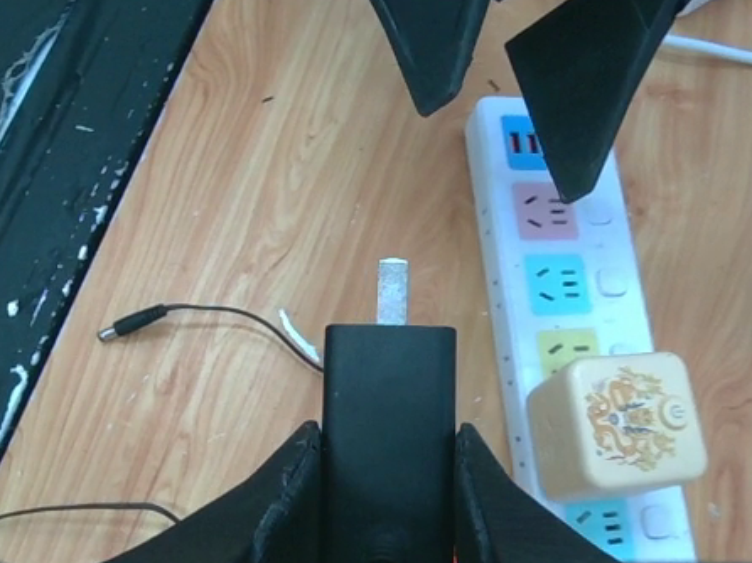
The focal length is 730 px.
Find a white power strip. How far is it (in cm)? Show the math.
Location: (560, 263)
Endpoints: (496, 349), (647, 318)
Apparent span = √((647 − 496)² + (349 − 318)²) = 154 px
Real span ≈ 8.3 cm
Distance from the camera = focal length × real span ÷ apparent span = 730 × 8.3 ÷ 154 = 39.3 cm
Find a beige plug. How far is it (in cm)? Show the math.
Location: (616, 427)
Endpoints: (534, 441), (695, 407)
Apparent span = √((695 − 534)² + (441 − 407)²) = 165 px
Real span ≈ 7.2 cm
Distance from the camera = focal length × real span ÷ apparent span = 730 × 7.2 ÷ 165 = 31.9 cm
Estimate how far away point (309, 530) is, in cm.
11.6
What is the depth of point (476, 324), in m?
0.398
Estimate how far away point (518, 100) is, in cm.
40.7
